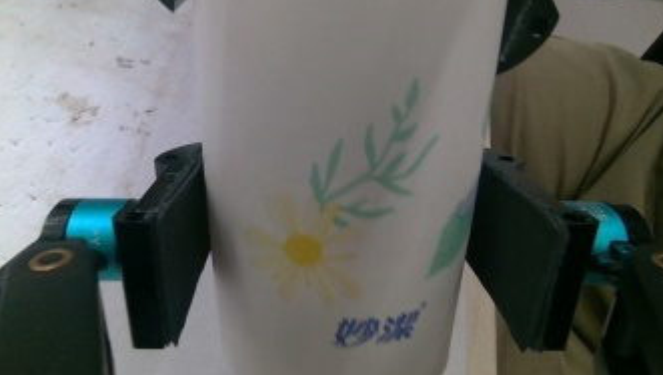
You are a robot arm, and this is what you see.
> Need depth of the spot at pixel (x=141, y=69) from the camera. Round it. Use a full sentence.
In this image, the depth of the spot at pixel (x=141, y=69) is roughly 8 in.
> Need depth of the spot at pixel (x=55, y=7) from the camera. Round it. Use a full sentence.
In this image, the depth of the spot at pixel (x=55, y=7) is roughly 8 in.
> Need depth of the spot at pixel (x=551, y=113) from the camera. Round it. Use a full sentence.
In this image, the depth of the spot at pixel (x=551, y=113) is roughly 13 in.
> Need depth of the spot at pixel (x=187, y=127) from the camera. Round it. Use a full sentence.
In this image, the depth of the spot at pixel (x=187, y=127) is roughly 7 in.
